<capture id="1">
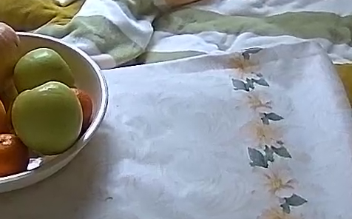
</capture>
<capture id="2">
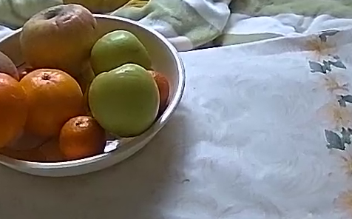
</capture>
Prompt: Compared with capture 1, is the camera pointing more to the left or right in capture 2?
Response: left

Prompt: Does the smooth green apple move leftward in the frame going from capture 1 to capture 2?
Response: no

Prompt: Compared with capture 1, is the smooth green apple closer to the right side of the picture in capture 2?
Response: yes

